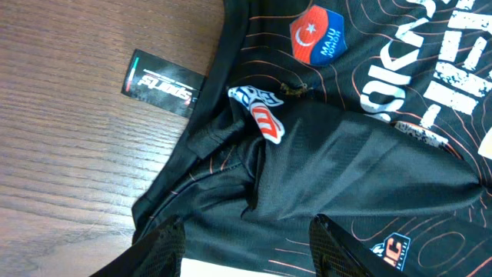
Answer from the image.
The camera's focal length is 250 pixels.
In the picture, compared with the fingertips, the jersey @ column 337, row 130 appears higher.
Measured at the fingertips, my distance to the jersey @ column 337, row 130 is 0.087 meters.
